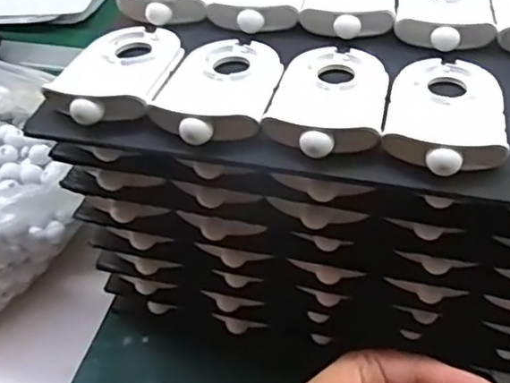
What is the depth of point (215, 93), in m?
0.32
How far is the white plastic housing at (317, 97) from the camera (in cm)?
32.1
